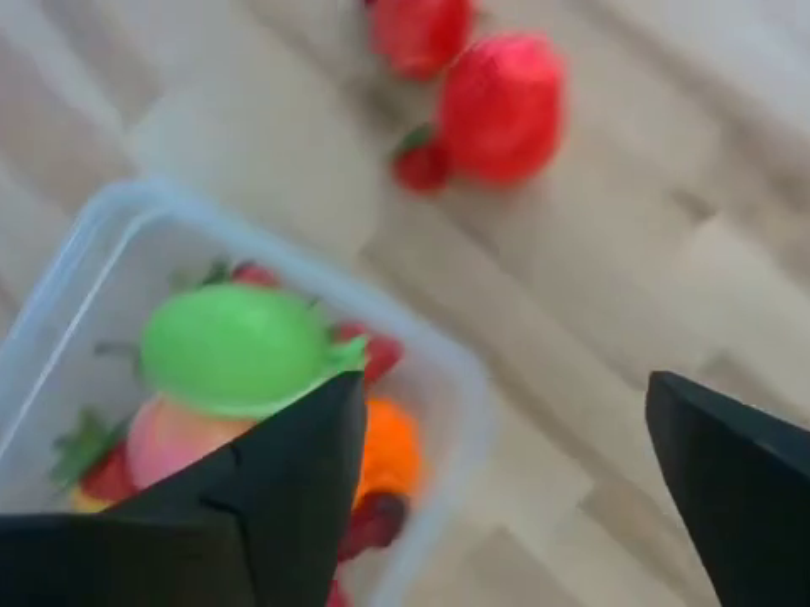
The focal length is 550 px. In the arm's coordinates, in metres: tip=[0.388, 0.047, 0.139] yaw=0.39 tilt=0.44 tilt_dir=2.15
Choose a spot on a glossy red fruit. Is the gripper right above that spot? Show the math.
Glossy red fruit: pixel (503, 86)
Where the gripper would land: (522, 364)
Gap right in the image ≈ -0.007 m
Gap up in the image ≈ 0.110 m
Image right, in the arm's axes = (cos(yaw), sin(yaw)) = (cos(0.39), sin(0.39)) = (0.925, 0.380)
Image up, in the arm's axes = (-sin(yaw), cos(yaw)) = (-0.380, 0.925)
Move = gap right * image right + gap up * image up = -0.007 * (0.925, 0.380) + 0.110 * (-0.380, 0.925) = (-0.048, 0.099) m
Goal = tip + move = (0.388, 0.047) + (-0.048, 0.099) = (0.340, 0.146) m
Length of the move = sqrt((-0.048)^2 + 0.099^2) = 0.110 m
Lined up (within 0.02 m)? 0.110 >= 0.02, so no
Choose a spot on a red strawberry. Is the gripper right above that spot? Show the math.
Red strawberry: pixel (422, 159)
Where the gripper would land: (522, 364)
Gap right in the image ≈ -0.045 m
Gap up in the image ≈ 0.093 m
Image right, in the arm's axes = (cos(yaw), sin(yaw)) = (cos(0.39), sin(0.39)) = (0.925, 0.380)
Image up, in the arm's axes = (-sin(yaw), cos(yaw)) = (-0.380, 0.925)
Move = gap right * image right + gap up * image up = -0.045 * (0.925, 0.380) + 0.093 * (-0.380, 0.925) = (-0.077, 0.069) m
Goal = tip + move = (0.388, 0.047) + (-0.077, 0.069) = (0.311, 0.116) m
Length of the move = sqrt((-0.077)^2 + 0.069^2) = 0.103 m
Lined up (within 0.02 m)? 0.103 >= 0.02, so no
